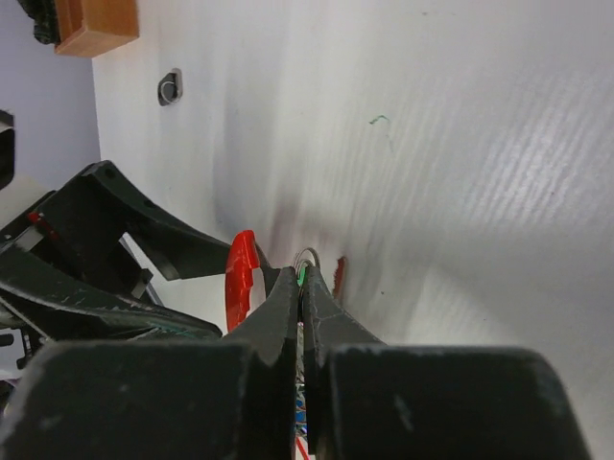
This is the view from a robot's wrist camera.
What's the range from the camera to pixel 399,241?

Maybe 6 inches.

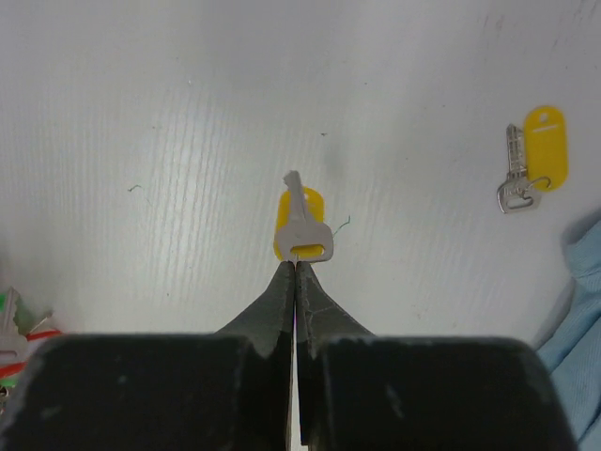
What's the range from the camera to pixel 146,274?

Maybe 10 inches.

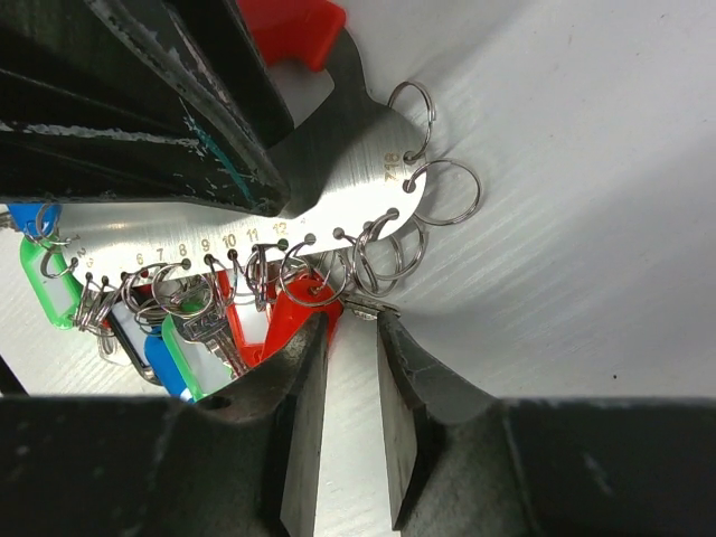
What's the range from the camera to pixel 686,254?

Maybe 5 inches.

